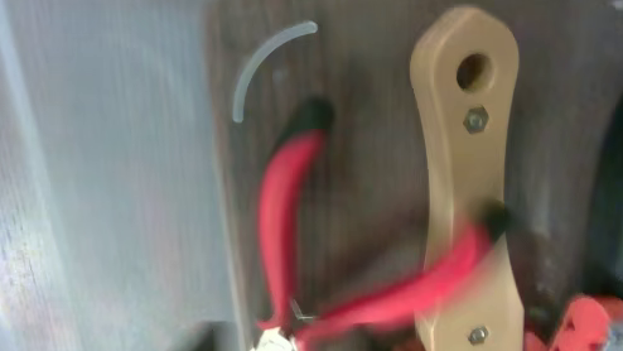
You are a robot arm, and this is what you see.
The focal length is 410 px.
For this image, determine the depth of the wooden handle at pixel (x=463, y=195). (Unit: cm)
12
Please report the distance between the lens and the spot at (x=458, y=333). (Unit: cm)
13
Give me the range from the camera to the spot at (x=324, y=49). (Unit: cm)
13
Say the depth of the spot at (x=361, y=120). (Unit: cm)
13
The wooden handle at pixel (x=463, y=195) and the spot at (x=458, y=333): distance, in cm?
5
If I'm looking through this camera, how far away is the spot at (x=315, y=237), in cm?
14
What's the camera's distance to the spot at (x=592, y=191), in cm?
14
